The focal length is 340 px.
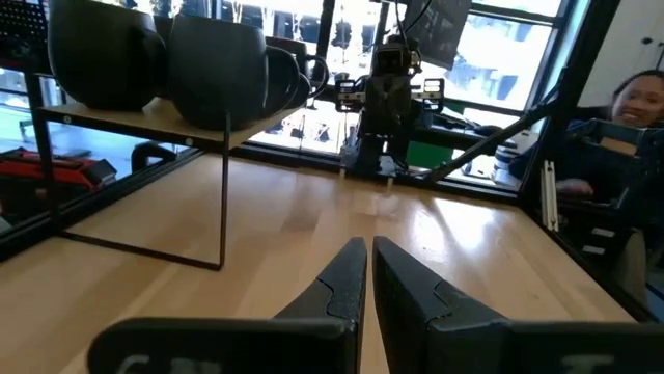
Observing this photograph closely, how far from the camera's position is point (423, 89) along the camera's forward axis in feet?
1.869

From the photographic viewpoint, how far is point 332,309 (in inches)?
2.40

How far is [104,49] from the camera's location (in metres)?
0.330

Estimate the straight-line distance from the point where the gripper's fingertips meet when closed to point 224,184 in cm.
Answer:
26.8

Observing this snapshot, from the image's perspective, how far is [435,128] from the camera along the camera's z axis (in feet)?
3.993

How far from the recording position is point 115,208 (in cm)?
47.1

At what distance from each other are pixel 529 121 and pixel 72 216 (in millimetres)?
801

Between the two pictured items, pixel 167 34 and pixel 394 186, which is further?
pixel 394 186

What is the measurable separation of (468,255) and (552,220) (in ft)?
0.928

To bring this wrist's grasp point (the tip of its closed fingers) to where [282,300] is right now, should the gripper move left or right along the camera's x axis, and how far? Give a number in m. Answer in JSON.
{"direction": "left", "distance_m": 0.065}

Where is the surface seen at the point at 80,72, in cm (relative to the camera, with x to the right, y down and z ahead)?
(-25.8, -12.0, 33.7)

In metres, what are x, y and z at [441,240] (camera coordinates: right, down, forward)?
(0.171, 0.080, 0.539)

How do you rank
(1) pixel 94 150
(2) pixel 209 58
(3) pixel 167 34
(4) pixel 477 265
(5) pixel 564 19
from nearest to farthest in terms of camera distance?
(2) pixel 209 58
(3) pixel 167 34
(4) pixel 477 265
(1) pixel 94 150
(5) pixel 564 19

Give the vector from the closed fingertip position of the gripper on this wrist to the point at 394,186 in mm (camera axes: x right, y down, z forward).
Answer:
(124, -28, 645)

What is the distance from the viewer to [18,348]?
0.253 m

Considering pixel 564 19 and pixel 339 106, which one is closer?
pixel 339 106

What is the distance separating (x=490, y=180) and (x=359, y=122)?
14.23 inches

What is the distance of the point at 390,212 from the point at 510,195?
0.336 metres

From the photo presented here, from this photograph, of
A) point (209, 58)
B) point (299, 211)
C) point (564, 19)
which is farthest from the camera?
point (564, 19)

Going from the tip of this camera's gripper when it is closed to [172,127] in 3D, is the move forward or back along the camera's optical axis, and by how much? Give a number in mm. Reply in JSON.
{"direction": "forward", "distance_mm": 234}

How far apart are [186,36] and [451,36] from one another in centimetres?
129.9

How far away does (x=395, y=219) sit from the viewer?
0.585 meters

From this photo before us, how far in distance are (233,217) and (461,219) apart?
1.347 feet

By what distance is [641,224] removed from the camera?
28.99 inches

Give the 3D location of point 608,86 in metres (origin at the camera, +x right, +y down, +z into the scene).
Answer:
(2.199, -0.834, 2.669)

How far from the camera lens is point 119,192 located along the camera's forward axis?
0.501 m

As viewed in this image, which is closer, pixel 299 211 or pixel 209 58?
pixel 209 58
